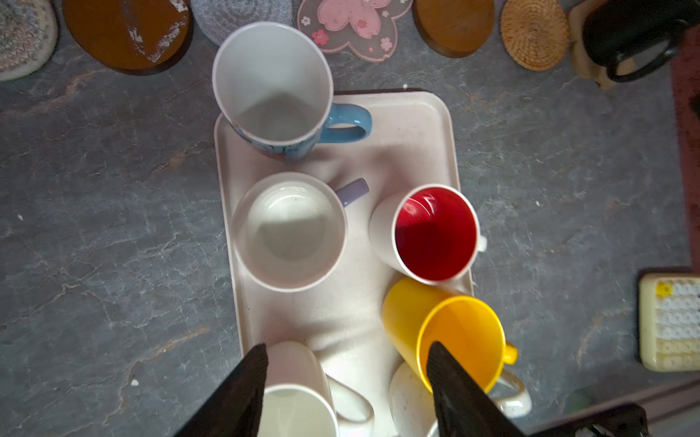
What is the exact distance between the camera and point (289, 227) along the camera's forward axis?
0.270m

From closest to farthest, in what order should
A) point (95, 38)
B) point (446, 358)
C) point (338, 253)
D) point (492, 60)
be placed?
point (446, 358) → point (338, 253) → point (95, 38) → point (492, 60)

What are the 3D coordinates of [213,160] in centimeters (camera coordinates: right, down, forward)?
(-14.3, -5.6, 26.3)

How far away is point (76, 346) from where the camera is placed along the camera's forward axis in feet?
0.774

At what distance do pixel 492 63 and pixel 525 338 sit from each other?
348mm

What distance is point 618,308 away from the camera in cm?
35.6

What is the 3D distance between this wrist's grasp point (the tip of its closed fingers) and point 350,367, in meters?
0.215

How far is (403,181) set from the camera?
0.977 feet

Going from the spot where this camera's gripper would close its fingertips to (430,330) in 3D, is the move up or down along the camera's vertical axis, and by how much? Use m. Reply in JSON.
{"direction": "down", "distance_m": 0.063}

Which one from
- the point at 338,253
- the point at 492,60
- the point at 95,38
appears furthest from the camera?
the point at 492,60

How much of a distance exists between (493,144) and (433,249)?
0.546 feet

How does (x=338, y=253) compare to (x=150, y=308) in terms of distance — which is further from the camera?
(x=150, y=308)

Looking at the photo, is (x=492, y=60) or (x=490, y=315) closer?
(x=490, y=315)

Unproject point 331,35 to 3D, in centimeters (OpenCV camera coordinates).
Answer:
(-1.8, -19.8, 28.6)

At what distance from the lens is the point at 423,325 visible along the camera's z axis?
193 mm

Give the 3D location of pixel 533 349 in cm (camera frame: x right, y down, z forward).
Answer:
(25.1, 16.7, 32.9)

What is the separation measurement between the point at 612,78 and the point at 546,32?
0.105 metres

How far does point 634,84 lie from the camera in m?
0.373

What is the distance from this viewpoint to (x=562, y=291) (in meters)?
0.340

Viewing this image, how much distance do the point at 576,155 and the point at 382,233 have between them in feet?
1.088

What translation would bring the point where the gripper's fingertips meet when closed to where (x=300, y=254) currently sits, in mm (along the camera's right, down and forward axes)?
(-52, -12, 175)

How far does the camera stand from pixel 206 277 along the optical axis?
0.259 meters

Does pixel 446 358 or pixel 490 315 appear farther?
pixel 490 315

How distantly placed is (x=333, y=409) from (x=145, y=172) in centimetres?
27.2

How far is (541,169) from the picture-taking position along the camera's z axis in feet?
1.112

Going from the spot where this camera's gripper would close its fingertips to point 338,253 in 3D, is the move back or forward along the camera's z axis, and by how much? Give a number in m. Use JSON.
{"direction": "forward", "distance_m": 0.102}

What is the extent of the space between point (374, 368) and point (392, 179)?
20.8 centimetres
